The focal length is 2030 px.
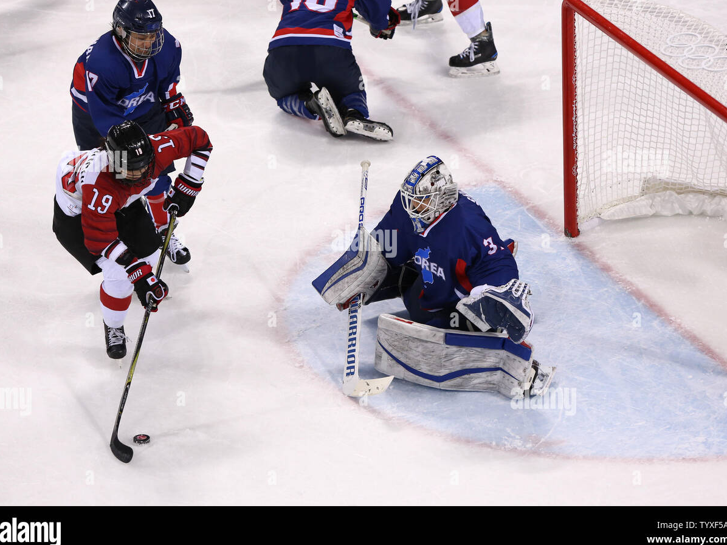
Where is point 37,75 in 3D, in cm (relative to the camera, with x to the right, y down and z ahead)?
(-200, -121, 1244)

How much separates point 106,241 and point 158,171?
21.4 inches

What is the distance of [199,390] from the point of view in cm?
772

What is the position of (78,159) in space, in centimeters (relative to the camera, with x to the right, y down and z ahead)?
(-104, -41, 739)

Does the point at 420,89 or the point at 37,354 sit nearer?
the point at 37,354

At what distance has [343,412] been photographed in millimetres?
7434

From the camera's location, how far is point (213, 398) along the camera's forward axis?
764 centimetres

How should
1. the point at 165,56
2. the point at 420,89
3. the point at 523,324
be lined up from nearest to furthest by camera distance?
the point at 523,324 < the point at 165,56 < the point at 420,89

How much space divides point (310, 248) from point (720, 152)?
6.38 feet

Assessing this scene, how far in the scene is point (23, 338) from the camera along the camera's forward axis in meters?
8.32

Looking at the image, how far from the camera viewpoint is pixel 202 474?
6.93 metres

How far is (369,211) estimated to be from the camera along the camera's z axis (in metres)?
9.93

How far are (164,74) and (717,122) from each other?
2.36 meters

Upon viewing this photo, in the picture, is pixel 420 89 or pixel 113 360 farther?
pixel 420 89

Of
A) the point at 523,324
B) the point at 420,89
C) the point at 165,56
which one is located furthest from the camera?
the point at 420,89

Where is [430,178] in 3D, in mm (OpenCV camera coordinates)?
(241, -336, 7269)

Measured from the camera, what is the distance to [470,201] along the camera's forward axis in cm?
760

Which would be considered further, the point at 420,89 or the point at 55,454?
the point at 420,89

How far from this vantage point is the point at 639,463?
688 centimetres

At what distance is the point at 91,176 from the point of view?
719 centimetres

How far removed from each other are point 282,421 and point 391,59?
5.68 metres

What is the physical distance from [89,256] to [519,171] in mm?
3300

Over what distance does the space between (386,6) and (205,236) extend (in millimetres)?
2414
